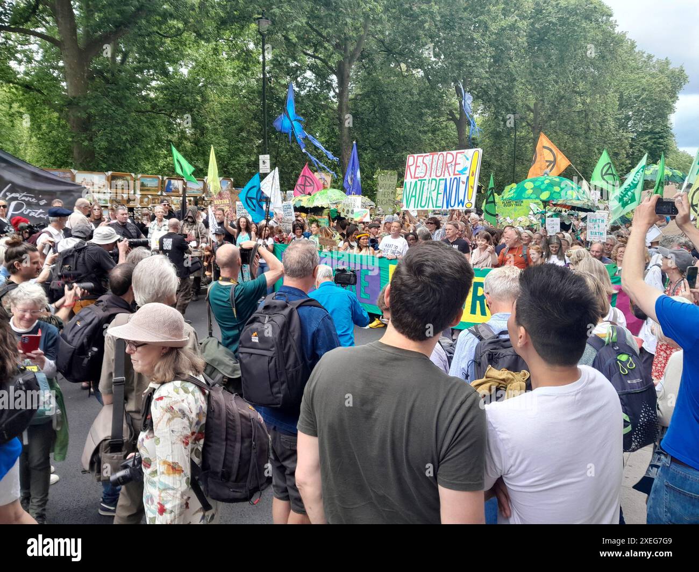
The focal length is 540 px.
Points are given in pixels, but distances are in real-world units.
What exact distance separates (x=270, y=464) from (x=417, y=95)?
95.7ft

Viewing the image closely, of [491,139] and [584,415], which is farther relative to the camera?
[491,139]

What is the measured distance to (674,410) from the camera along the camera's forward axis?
2.32 meters

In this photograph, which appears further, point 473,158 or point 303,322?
point 473,158

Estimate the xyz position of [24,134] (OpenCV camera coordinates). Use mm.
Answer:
(-23680, -11066, 39625)

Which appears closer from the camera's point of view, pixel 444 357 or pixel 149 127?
pixel 444 357

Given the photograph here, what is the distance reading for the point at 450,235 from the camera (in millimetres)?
9898

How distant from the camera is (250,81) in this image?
28438 millimetres

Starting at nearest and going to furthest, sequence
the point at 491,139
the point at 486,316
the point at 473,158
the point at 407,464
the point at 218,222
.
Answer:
the point at 407,464
the point at 486,316
the point at 473,158
the point at 218,222
the point at 491,139

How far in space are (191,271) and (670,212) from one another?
7.86m

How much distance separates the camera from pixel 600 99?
36.9m

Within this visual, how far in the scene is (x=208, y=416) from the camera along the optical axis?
8.29 feet

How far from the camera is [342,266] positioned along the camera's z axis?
35.7ft

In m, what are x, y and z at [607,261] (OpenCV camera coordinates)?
(4.02, -0.38, 8.45)

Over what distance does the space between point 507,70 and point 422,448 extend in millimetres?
34300

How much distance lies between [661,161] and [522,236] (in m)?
2.40

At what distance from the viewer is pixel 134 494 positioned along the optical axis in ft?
10.3

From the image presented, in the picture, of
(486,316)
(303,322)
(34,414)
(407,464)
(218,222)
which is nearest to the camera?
(407,464)

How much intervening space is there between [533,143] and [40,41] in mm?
30196

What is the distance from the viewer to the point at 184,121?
76.7ft

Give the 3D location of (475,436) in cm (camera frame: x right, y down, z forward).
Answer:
(35, 42, 151)

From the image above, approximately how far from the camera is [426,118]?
30.5 meters

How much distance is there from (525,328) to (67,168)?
24.5 metres
